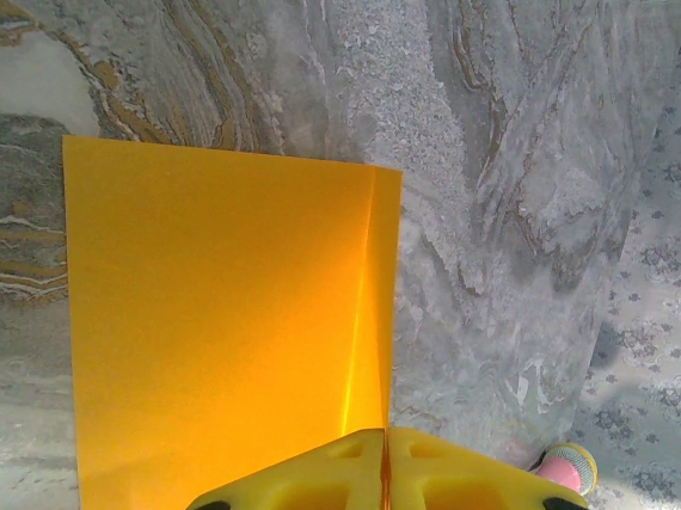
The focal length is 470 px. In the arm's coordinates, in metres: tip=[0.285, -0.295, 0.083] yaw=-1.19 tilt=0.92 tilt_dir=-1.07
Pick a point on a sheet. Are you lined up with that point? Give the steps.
Sheet: pixel (227, 346)
Spot straight below the gripper: (210, 359)
Error right in the picture ≈ 0.006 m
Error up in the picture ≈ 0.002 m
Picture right, in the arm's axes = (cos(yaw), sin(yaw)) = (cos(-1.19), sin(-1.19)) = (0.372, -0.928)
Picture up, in the arm's axes = (-sin(yaw), cos(yaw)) = (0.928, 0.372)
Move = error right × picture right + error up × picture up = 0.006 × (0.372, -0.928) + 0.002 × (0.928, 0.372) = (0.004, -0.005) m
New position = tip + move = (0.285, -0.295) + (0.004, -0.005) = (0.289, -0.300) m
Distance to move = √(0.004² + (-0.005)²) = 0.006 m
Lined up (within 0.02 m)? 0.006 < 0.02, so yes
